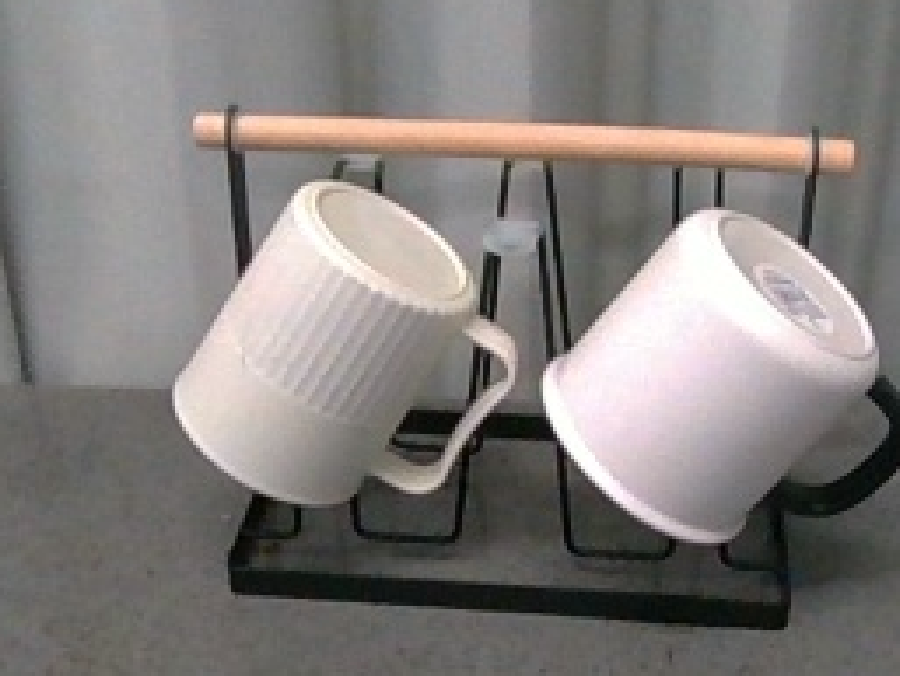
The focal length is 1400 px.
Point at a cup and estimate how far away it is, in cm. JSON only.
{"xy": [355, 295], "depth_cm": 47.7}
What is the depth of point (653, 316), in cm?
47.7
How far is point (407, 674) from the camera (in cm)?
52.8
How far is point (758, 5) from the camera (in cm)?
61.5
